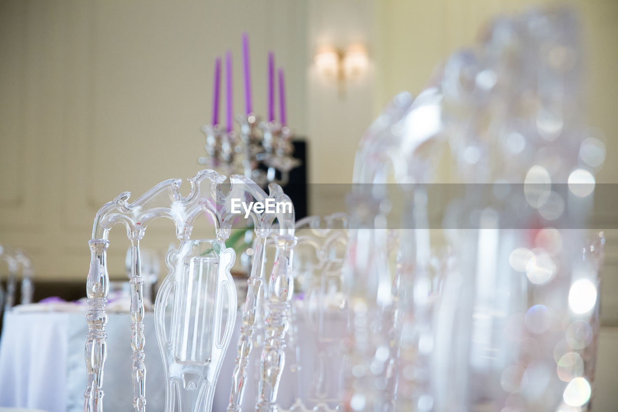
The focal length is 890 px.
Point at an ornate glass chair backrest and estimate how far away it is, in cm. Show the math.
Location: (320, 312)
Edges: (318, 410), (326, 217)
Span in the image = sqrt((326 - 318)^2 + (410 - 217)^2) = 193 px
Real span ≈ 47.9 cm
Distance = focal length * real span / span in the image = 890 * 47.9 / 193 = 220.9 cm
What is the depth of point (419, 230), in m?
1.499
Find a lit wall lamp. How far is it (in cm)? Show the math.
Location: (342, 63)
Edges: (315, 64), (368, 62)
Span in the image = sqrt((368 - 315)^2 + (64 - 62)^2) = 53 px
Real span ≈ 27.2 cm
Distance = focal length * real span / span in the image = 890 * 27.2 / 53 = 456.8 cm
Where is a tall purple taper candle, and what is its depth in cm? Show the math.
Location: (229, 92)
Edges: (228, 50), (229, 132)
Span in the image = sqrt((229 - 228)^2 + (132 - 50)^2) = 82 px
Real span ≈ 24.0 cm
Distance = focal length * real span / span in the image = 890 * 24.0 / 82 = 260.5 cm
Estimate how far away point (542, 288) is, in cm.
142.9
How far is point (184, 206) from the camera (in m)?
1.632
